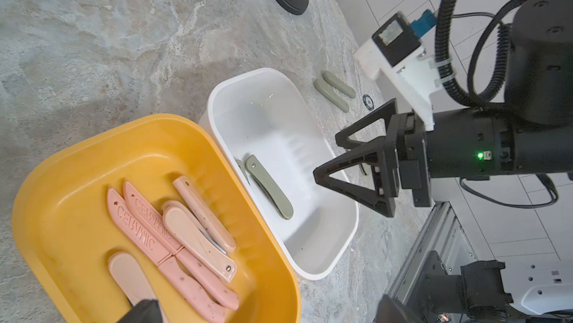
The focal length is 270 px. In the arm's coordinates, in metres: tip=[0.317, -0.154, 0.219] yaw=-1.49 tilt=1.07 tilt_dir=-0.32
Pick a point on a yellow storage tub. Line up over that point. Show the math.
Yellow storage tub: pixel (68, 236)
Where the gripper would land: (140, 300)
Gap right in the picture ≈ -0.068 m
Gap up in the picture ≈ 0.046 m
Picture right, in the arm's axes = (cos(yaw), sin(yaw)) = (cos(-1.49), sin(-1.49)) = (0.081, -0.997)
Picture up, in the arm's axes = (-sin(yaw), cos(yaw)) = (0.997, 0.081)
Move = gap right · picture right + gap up · picture up = -0.068 · (0.081, -0.997) + 0.046 · (0.997, 0.081) = (0.040, 0.072) m
New position = tip + move = (0.317, -0.154) + (0.040, 0.072) = (0.357, -0.082) m
Length of the move = √(0.040² + 0.072²) = 0.082 m
Lined up already (within 0.02 m)? 0.082 ≥ 0.02, so no
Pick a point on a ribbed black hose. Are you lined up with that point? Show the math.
Ribbed black hose: pixel (449, 85)
Where the gripper would land: (140, 300)
Gap right in the picture ≈ 0.143 m
Gap up in the picture ≈ 0.139 m
Picture right, in the arm's axes = (cos(yaw), sin(yaw)) = (cos(-1.49), sin(-1.49)) = (0.081, -0.997)
Picture up, in the arm's axes = (-sin(yaw), cos(yaw)) = (0.997, 0.081)
Move = gap right · picture right + gap up · picture up = 0.143 · (0.081, -0.997) + 0.139 · (0.997, 0.081) = (0.150, -0.131) m
New position = tip + move = (0.317, -0.154) + (0.150, -0.131) = (0.467, -0.285) m
Length of the move = √(0.150² + (-0.131)²) = 0.199 m
Lined up (within 0.02 m)? 0.199 ≥ 0.02, so no
